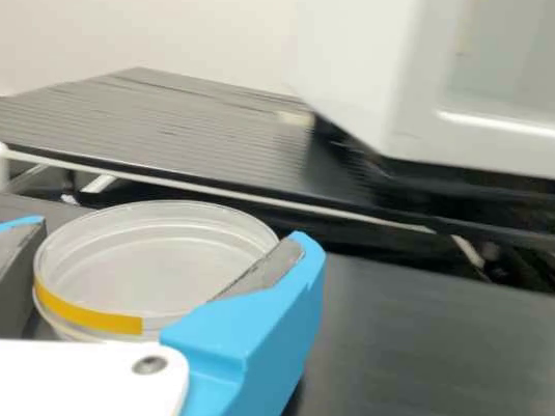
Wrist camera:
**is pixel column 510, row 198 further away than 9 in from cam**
yes

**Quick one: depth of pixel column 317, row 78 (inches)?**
17.6

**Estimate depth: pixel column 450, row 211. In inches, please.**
13.9

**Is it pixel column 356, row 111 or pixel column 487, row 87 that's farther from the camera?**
pixel column 487, row 87

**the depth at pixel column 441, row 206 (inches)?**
13.9

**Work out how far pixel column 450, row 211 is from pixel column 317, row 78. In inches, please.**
7.2

